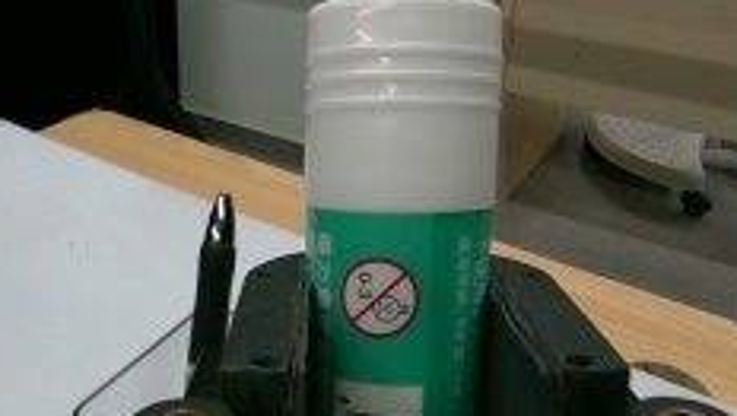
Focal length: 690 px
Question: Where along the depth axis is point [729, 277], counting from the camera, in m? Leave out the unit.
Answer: 1.473

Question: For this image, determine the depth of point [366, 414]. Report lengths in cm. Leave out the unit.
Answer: 8.7

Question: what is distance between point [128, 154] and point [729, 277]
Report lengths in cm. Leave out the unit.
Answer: 132.2

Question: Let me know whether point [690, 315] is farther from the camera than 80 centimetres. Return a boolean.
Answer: False

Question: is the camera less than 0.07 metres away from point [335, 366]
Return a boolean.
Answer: False

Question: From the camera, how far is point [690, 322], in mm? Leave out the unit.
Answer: 412

